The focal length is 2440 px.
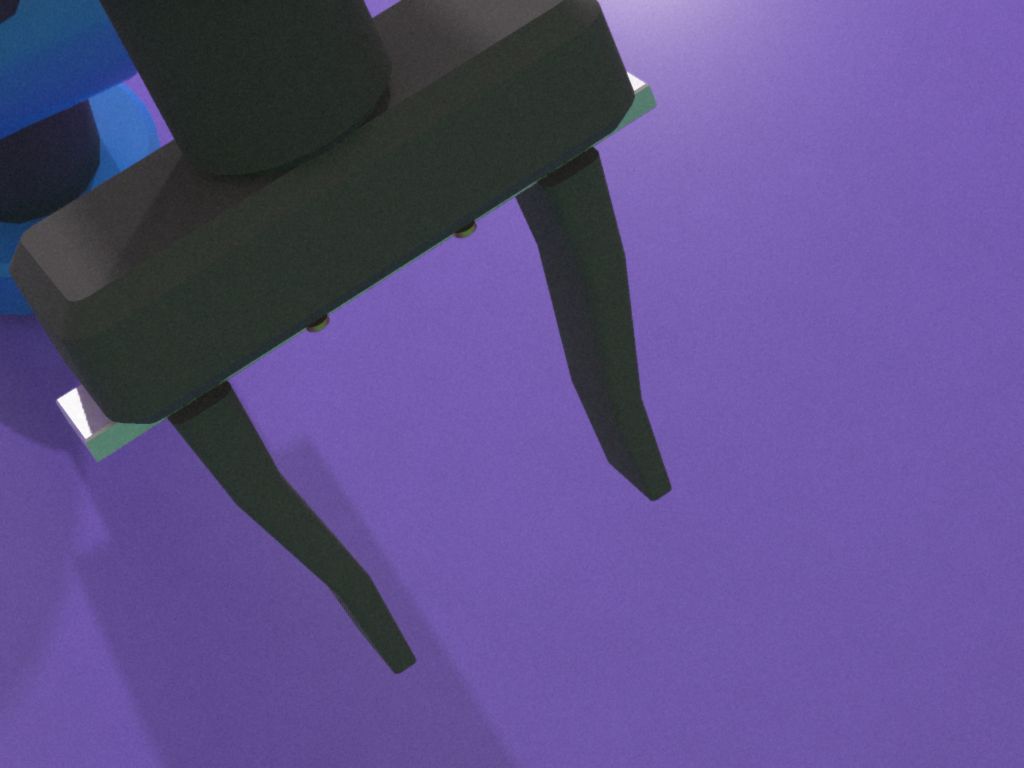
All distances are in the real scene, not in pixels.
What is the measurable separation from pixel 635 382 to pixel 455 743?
0.413 m

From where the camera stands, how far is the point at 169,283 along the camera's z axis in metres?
0.442

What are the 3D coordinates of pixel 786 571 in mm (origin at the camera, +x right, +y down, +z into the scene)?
(105, 72, 934)

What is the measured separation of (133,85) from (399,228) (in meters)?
0.648

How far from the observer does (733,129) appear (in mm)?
1052

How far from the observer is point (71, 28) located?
3.013 ft

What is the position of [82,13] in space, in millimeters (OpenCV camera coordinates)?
(-162, -140, 919)

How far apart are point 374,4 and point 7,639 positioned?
34.2 centimetres

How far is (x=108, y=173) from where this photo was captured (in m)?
1.010

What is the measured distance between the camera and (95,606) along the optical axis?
940mm

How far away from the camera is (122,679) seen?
0.923 m

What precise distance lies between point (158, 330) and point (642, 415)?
0.120 m

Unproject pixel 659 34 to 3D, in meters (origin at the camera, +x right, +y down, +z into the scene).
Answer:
(0.065, -0.155, 1.083)

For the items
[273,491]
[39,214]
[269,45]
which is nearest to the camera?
[269,45]

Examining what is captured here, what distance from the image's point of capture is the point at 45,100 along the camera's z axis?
3.069 ft

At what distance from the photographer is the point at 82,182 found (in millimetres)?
1001

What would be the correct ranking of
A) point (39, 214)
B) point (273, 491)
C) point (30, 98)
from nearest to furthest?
1. point (273, 491)
2. point (30, 98)
3. point (39, 214)

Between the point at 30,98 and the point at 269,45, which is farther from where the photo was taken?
the point at 30,98

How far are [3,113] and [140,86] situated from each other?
0.159 metres

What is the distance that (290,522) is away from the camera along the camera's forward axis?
0.488 metres

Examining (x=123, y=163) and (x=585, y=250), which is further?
(x=123, y=163)

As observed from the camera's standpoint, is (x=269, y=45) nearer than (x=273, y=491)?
Yes
